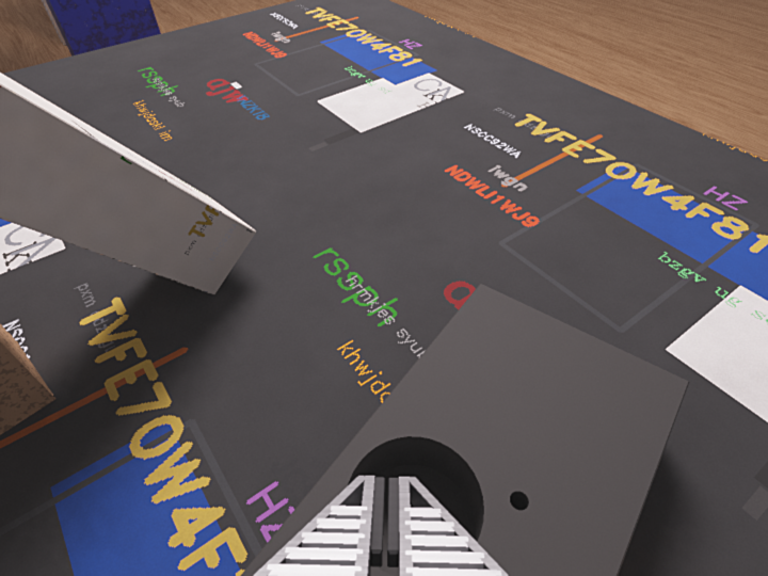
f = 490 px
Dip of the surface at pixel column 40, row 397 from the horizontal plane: 90 deg
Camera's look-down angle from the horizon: 47 deg
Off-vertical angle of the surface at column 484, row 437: 90 deg
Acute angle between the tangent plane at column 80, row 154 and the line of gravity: 0 deg
